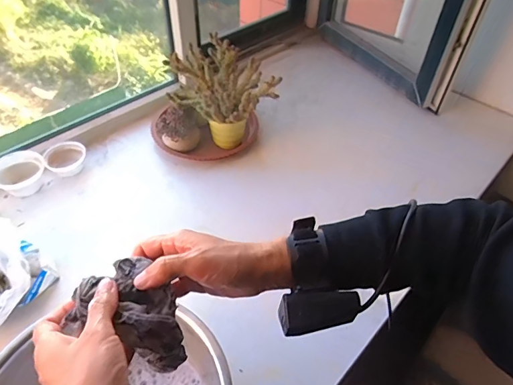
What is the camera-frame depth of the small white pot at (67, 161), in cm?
82.9
